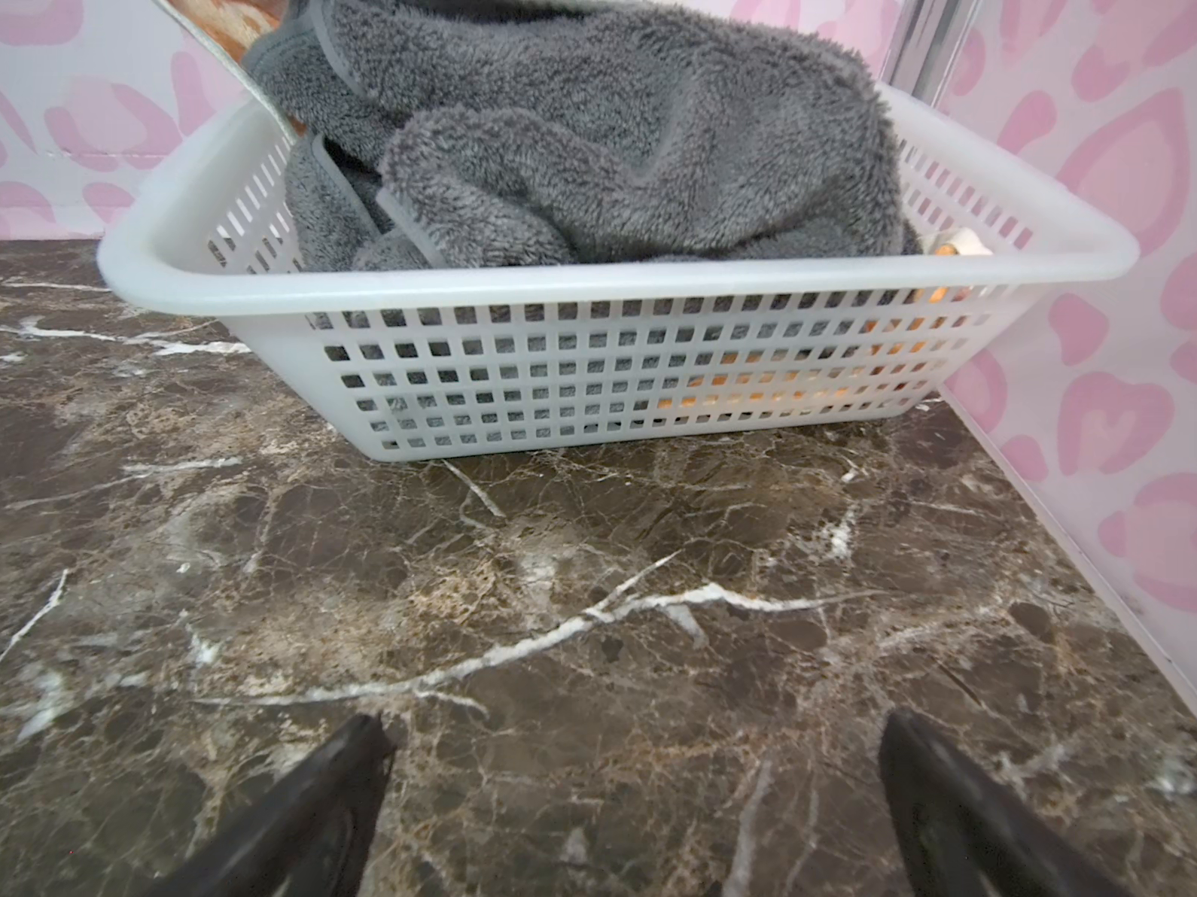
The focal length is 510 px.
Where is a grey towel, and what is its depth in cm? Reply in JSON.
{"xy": [616, 141], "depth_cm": 16.8}
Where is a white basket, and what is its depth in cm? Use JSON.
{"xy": [616, 278], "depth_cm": 14.7}
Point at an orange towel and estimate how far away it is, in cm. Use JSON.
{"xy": [773, 383], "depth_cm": 22.0}
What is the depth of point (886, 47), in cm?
36.9
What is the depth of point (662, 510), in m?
0.226
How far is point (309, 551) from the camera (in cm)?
20.1
